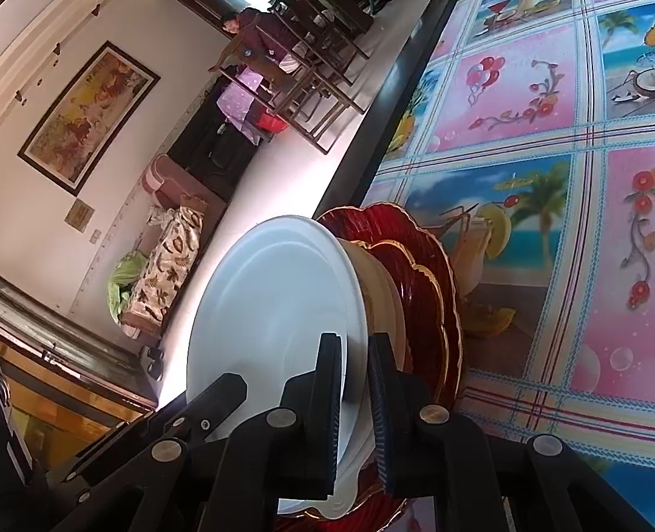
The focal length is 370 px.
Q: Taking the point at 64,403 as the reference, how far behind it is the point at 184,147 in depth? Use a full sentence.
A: The depth of the point at 184,147 minus the depth of the point at 64,403 comes out to 120.9 in.
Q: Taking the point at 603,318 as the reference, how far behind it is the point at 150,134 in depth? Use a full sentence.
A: The depth of the point at 150,134 minus the depth of the point at 603,318 comes out to 154.8 in.
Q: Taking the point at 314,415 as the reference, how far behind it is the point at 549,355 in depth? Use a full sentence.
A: The depth of the point at 549,355 minus the depth of the point at 314,415 comes out to 2.0 in.
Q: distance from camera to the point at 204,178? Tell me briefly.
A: The scene depth at the point at 204,178 is 151.0 in.
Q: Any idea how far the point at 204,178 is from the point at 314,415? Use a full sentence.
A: The point at 204,178 and the point at 314,415 are 161.6 in apart.
